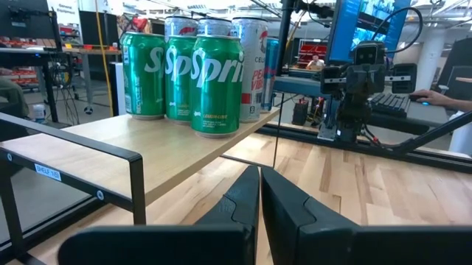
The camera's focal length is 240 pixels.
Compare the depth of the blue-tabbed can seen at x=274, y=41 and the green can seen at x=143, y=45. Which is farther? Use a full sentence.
Comparing the green can seen at x=143, y=45 and the blue-tabbed can seen at x=274, y=41, the more distant object is the blue-tabbed can.
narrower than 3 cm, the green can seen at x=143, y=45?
No
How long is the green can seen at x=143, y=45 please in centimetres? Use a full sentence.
The real-world length of the green can seen at x=143, y=45 comes to approximately 11.8 cm.
